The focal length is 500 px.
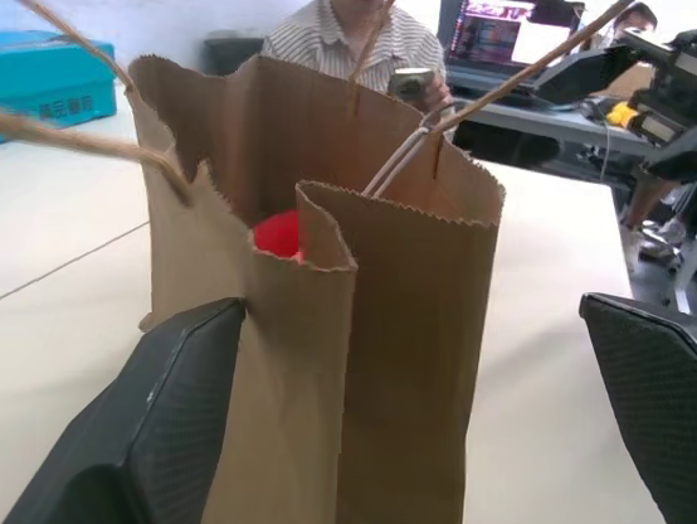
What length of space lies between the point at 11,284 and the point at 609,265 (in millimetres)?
508

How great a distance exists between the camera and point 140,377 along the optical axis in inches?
2.60

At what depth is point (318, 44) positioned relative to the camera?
3.085 ft

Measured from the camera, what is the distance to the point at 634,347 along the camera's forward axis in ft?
0.27

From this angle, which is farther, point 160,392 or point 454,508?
point 454,508

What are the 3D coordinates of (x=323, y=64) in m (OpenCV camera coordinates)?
(-0.046, -0.371, 0.945)

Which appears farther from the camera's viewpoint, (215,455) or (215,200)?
(215,200)

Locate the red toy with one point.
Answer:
[277, 233]

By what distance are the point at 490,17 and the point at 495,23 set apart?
0.058 ft

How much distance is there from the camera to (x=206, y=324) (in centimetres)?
8.2

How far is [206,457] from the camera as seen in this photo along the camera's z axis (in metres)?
0.07

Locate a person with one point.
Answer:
(366, 25)

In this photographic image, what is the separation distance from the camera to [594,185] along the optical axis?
68.0 centimetres

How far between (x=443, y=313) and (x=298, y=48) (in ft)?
3.07

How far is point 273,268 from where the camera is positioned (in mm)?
90

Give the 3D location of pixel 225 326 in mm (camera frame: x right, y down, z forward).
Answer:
(-22, 12, 90)

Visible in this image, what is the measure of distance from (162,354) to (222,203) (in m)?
0.05

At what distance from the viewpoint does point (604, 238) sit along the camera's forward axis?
53.2cm

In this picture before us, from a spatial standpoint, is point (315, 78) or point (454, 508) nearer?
point (454, 508)
